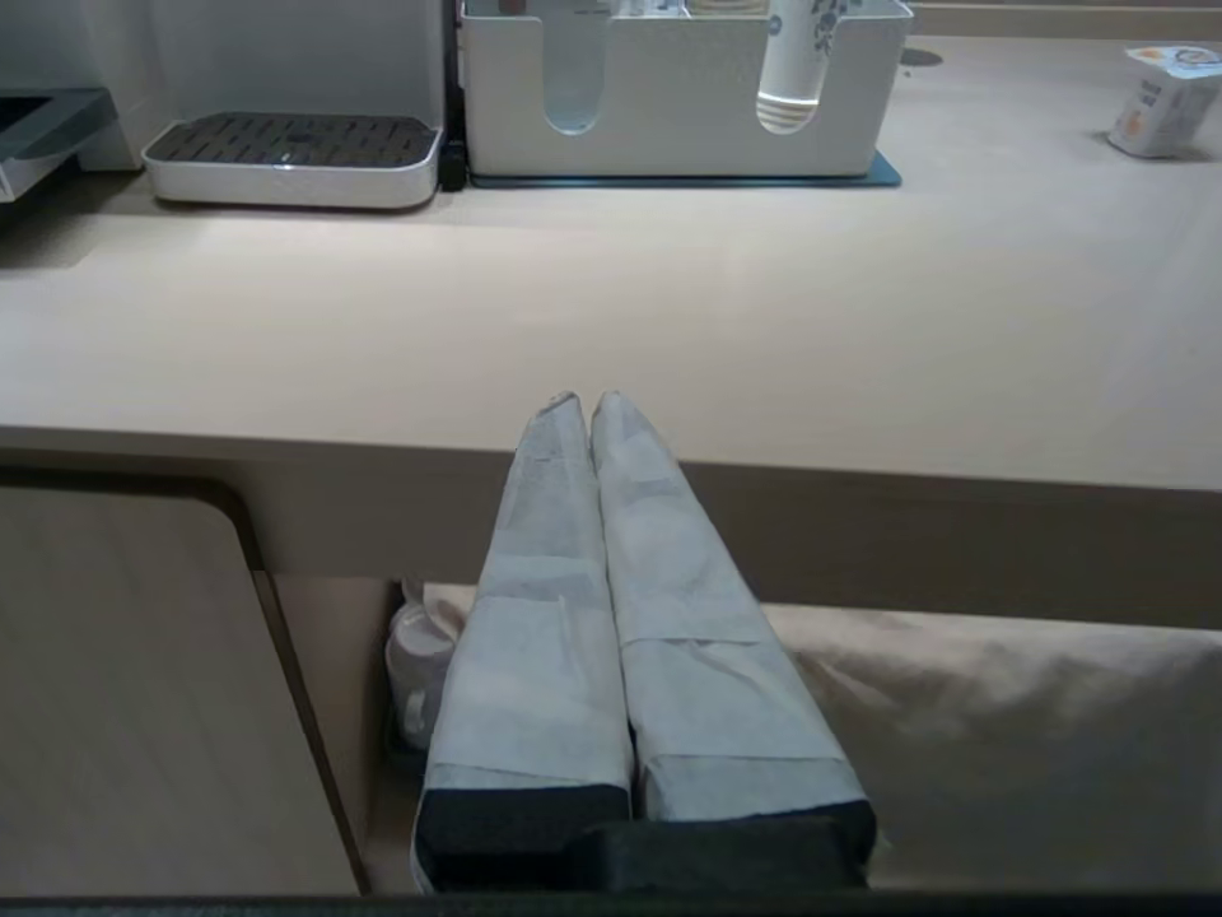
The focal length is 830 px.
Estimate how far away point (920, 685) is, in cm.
66.3
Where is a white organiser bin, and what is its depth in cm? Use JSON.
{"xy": [680, 120], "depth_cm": 54.4}
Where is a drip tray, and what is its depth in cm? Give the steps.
Pixel: (294, 161)
Edges: (145, 155), (436, 165)
Size in pixels = sqrt((436 - 145)**2 + (165 - 155)**2) = 291 px
True size ~ 19.0 cm
Distance from the camera = focal length * true size / size in pixels = 830 * 19.0 / 291 = 54.2 cm
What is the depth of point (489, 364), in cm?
41.1
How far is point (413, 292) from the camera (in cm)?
46.3
